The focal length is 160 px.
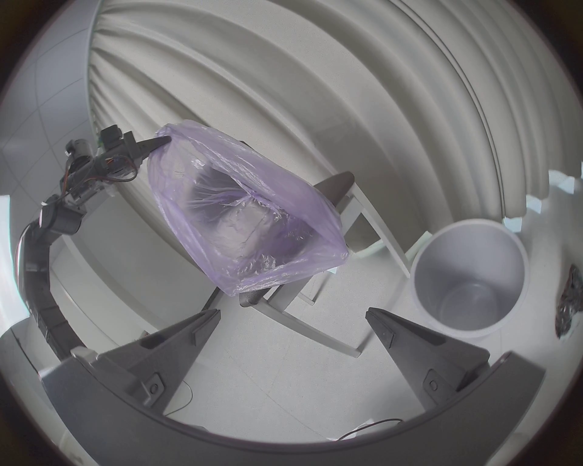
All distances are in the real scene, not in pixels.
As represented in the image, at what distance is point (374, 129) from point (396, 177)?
165 mm

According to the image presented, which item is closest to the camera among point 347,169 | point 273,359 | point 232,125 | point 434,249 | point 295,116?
point 434,249

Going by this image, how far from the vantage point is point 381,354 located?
1.164 feet

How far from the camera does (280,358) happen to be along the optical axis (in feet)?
2.083

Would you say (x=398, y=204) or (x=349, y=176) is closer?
(x=349, y=176)

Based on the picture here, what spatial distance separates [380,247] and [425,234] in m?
0.215

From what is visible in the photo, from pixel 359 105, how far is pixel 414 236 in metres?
0.485

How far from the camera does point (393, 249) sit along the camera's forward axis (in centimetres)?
39.1

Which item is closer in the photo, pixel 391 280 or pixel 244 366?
pixel 391 280

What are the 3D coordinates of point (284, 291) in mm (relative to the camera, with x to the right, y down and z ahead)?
(-13, 116, 302)

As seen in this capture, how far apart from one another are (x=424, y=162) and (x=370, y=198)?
0.613 ft

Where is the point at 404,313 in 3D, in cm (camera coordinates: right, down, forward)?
(35.4, 24.9, 39.0)

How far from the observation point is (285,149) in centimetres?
51.7

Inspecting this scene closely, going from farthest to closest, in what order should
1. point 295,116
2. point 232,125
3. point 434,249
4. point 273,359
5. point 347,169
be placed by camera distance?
point 273,359 > point 232,125 > point 347,169 > point 295,116 > point 434,249

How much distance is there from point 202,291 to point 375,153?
235.9cm

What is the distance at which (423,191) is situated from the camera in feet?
1.205

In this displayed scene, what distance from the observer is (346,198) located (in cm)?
33.7

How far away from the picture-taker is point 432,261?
0.894ft

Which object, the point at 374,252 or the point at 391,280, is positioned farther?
the point at 374,252

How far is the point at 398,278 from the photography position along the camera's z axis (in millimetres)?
488

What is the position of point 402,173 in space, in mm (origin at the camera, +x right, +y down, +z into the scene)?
(334, -178, 393)

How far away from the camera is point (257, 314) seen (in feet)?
3.632

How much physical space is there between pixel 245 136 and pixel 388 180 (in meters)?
0.529
